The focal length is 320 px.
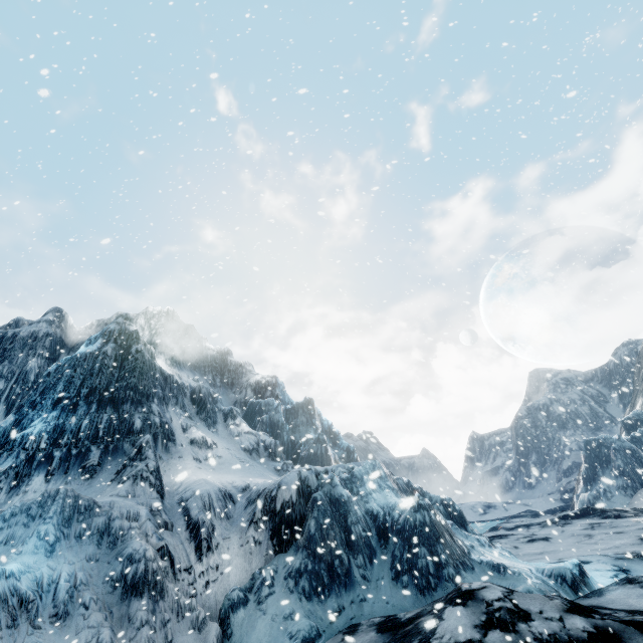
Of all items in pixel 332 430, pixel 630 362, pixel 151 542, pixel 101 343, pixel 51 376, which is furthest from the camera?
pixel 630 362

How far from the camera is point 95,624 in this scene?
7539mm

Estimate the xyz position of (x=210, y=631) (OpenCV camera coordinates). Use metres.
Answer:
(-3.12, 8.72, 9.05)

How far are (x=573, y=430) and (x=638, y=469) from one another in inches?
1800

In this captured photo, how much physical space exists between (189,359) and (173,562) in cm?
3050

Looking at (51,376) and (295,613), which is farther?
(51,376)

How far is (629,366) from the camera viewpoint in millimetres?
74188

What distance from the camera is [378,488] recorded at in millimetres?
14836

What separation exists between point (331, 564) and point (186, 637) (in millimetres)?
4699

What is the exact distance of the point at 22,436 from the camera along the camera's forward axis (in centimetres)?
1708

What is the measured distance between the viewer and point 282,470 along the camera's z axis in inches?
946

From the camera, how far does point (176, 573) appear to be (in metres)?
10.5

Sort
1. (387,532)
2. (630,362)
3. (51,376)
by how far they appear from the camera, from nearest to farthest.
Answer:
(387,532), (51,376), (630,362)

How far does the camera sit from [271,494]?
13828 millimetres

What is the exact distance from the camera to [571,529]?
75.9 feet

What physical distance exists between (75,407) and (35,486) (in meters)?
5.13

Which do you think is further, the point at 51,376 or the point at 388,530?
the point at 51,376

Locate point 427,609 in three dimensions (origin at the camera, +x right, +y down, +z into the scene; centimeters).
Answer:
(264, 716, 800)

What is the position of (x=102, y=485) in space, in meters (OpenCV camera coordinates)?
(-10.87, 8.17, 15.99)

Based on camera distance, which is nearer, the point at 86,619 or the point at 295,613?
the point at 86,619

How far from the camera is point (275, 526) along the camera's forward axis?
1274 cm

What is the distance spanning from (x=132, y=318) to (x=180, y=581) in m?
22.5

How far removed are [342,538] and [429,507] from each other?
352cm
